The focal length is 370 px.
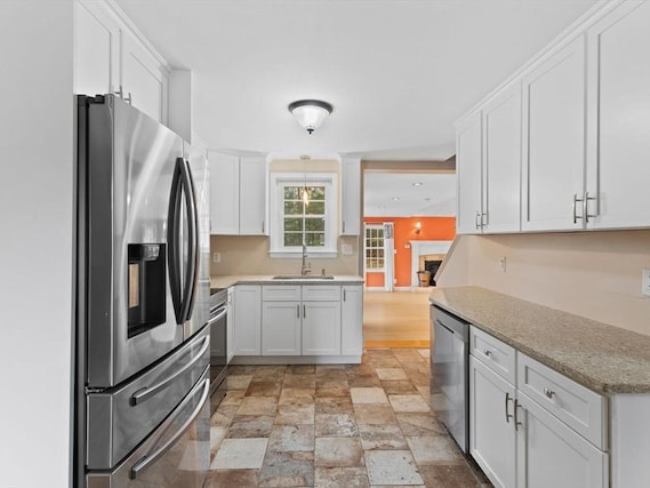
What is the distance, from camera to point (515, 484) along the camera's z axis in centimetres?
164

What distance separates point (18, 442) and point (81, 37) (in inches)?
55.6

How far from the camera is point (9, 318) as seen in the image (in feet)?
3.07

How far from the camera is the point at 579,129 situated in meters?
1.68

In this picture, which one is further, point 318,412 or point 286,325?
point 286,325

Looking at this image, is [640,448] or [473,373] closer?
[640,448]

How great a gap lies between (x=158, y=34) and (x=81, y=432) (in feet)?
5.82

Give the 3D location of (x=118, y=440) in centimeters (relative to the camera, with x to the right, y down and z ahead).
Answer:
(-68, 65, 122)

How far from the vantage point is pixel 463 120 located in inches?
118

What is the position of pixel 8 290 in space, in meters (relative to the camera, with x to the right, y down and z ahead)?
(-0.80, 0.12, 0.94)

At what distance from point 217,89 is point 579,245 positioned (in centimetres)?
247

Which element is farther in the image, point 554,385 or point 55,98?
point 554,385

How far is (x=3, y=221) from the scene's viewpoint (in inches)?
36.8

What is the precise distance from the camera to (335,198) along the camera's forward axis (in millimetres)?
4831

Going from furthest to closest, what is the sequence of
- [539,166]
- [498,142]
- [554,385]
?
[498,142]
[539,166]
[554,385]

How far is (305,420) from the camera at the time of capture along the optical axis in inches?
109

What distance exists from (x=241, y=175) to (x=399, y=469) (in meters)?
3.41

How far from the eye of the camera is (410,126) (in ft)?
10.8

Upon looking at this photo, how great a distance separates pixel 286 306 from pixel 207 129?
6.41 feet

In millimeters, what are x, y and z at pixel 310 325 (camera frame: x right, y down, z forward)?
(-160, 880, 3980)

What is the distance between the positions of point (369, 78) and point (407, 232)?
9628mm

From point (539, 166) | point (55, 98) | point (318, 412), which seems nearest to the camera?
point (55, 98)

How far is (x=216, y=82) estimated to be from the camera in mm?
2387
